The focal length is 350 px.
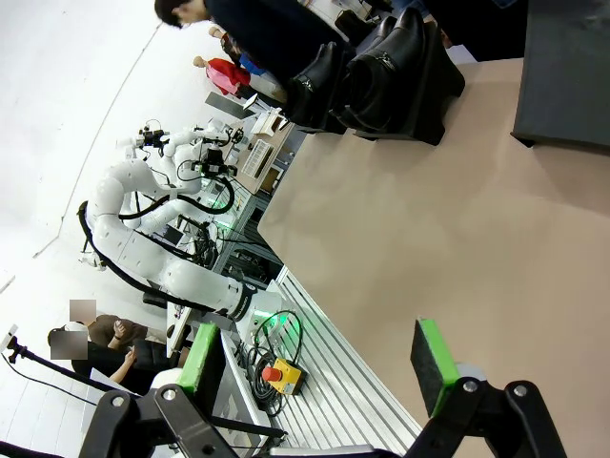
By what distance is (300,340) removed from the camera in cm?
95.5

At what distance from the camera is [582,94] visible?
28.0 centimetres

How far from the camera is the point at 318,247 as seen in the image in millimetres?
816

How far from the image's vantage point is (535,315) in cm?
32.7

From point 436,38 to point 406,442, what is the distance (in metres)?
0.74

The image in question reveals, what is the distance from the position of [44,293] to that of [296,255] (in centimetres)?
301.2

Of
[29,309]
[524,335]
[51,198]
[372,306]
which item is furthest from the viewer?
[51,198]

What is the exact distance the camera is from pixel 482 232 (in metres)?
0.44

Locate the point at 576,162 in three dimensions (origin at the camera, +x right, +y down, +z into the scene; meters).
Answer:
(0.346, -0.093, 0.338)

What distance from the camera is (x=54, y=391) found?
1.86m

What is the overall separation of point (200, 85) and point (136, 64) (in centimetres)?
71.6

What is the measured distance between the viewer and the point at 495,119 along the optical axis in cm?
49.1

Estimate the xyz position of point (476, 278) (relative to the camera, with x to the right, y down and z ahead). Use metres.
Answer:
(0.228, 0.057, 0.421)

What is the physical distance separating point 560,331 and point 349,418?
1.678 ft

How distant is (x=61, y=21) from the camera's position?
2.39m

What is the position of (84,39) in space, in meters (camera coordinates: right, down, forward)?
(-2.236, -1.980, 2.563)

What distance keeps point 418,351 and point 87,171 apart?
148.50 inches

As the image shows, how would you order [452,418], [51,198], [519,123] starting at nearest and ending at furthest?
[452,418]
[519,123]
[51,198]

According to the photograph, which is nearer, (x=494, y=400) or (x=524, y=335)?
(x=494, y=400)

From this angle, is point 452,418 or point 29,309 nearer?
point 452,418

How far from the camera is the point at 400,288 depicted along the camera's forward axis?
0.54 meters

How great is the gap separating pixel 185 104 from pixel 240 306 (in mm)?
2791

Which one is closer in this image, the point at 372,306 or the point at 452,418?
the point at 452,418
